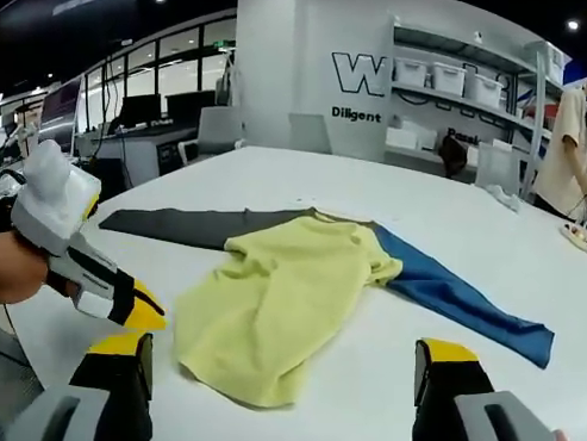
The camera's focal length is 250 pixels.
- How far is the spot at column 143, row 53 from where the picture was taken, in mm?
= 3239
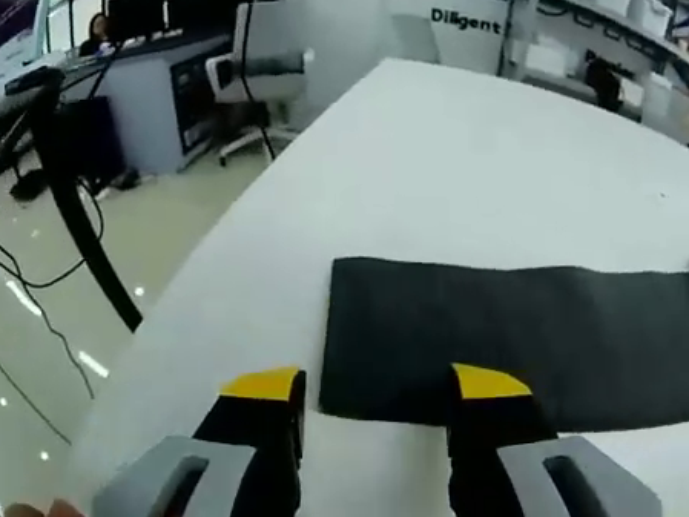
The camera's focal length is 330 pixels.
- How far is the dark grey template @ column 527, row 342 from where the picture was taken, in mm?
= 146
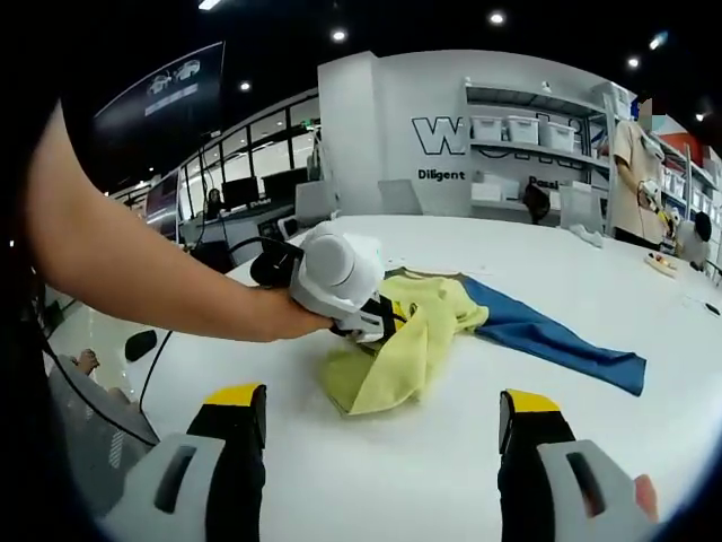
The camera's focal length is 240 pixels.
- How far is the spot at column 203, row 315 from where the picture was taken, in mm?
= 163
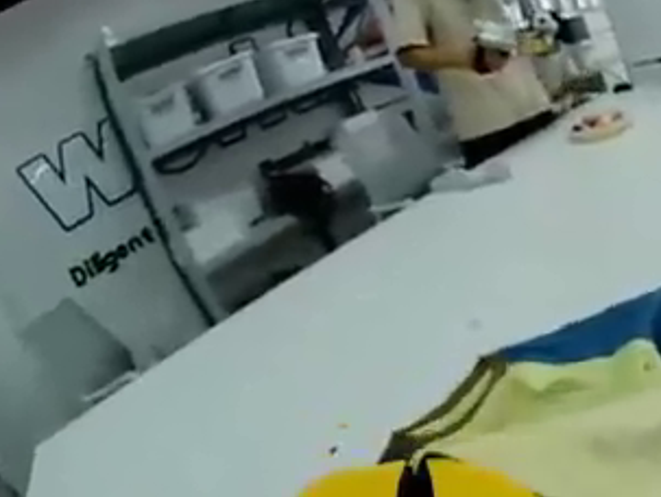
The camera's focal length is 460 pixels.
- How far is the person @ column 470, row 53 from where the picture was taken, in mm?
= 1300
